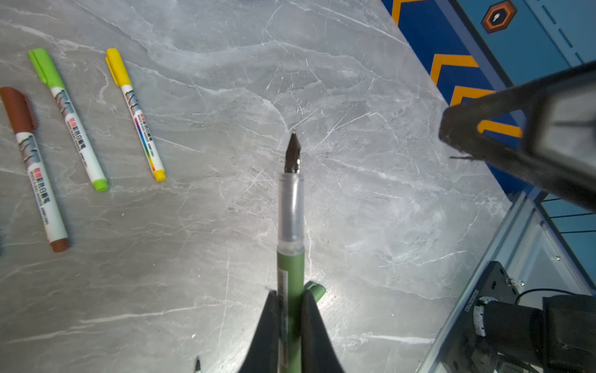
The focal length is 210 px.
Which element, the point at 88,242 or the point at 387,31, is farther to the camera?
the point at 387,31

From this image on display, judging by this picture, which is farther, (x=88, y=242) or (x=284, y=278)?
(x=88, y=242)

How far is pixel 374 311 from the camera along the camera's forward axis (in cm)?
25.4

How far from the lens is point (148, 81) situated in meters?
0.231

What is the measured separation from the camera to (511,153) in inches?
4.17

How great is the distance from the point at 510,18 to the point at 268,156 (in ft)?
1.597

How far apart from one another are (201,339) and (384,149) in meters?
0.326

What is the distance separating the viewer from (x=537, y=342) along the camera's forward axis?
244 mm

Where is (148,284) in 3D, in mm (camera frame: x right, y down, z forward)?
(-126, 84, 185)

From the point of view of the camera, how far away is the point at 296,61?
12.46 inches

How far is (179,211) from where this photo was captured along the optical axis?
208mm

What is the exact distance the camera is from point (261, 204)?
0.786 ft

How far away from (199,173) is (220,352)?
0.162m

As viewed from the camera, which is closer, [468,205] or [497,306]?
[497,306]

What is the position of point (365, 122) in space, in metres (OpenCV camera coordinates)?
(0.118, -0.090, 0.334)

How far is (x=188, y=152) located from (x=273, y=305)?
195mm

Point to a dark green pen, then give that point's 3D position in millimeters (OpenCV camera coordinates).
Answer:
[290,258], at (-1, 27, 80)

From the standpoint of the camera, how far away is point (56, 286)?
0.538 ft
